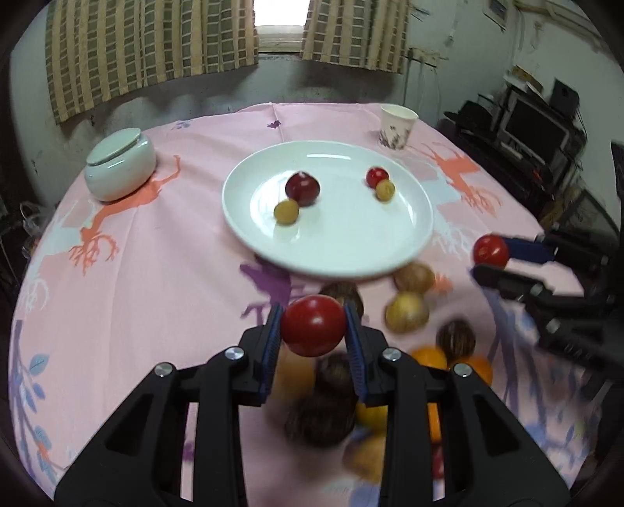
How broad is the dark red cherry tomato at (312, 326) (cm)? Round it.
3 centimeters
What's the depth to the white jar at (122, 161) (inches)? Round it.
10 inches
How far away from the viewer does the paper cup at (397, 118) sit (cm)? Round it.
36 centimeters
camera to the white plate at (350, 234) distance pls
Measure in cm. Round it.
27 centimeters
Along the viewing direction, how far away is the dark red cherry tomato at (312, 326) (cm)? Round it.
10 centimeters
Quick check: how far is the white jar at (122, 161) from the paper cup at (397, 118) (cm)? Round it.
46 centimeters
